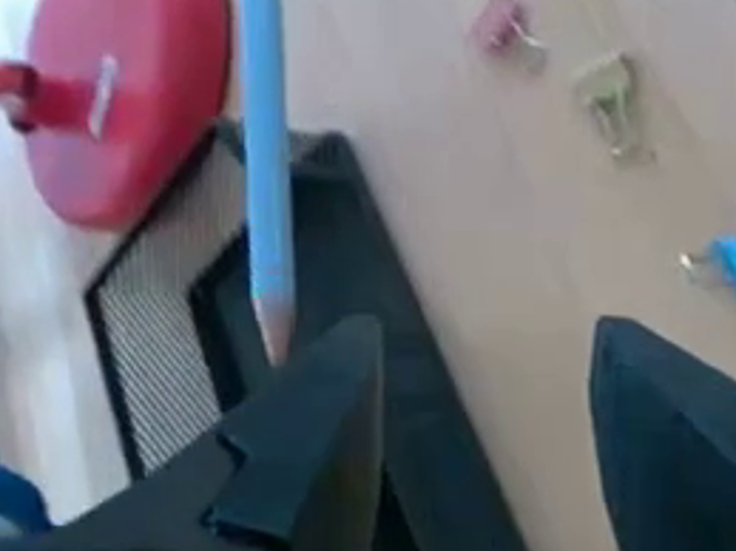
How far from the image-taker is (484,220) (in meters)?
0.272

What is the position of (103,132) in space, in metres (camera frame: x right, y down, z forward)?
(-0.113, -0.062, 0.394)

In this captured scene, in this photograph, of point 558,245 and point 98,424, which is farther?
point 98,424

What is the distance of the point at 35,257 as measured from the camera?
49.8 cm

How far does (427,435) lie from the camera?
0.846 feet

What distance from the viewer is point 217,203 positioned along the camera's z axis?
1.093ft

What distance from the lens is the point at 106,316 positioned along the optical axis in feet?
1.114

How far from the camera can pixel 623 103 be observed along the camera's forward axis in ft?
0.779

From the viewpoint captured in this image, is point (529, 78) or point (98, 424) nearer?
point (529, 78)

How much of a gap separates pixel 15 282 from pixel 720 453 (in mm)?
495

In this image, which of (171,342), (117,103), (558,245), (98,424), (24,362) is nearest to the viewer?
(558,245)

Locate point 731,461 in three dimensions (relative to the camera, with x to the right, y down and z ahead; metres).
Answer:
(0.028, 0.014, 0.070)

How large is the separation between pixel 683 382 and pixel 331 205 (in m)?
0.225

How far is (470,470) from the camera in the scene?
0.259m

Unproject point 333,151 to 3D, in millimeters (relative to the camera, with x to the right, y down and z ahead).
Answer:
(-11, -42, 309)

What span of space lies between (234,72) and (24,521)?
0.210 meters

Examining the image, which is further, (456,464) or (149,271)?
(149,271)

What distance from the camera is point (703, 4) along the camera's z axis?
0.727 feet

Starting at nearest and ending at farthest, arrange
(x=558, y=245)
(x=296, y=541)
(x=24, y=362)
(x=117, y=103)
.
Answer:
1. (x=296, y=541)
2. (x=558, y=245)
3. (x=117, y=103)
4. (x=24, y=362)

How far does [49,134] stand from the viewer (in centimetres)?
43.1

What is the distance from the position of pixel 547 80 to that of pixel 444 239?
58mm

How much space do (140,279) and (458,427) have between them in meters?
0.136

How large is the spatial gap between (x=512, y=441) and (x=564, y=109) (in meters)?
0.094
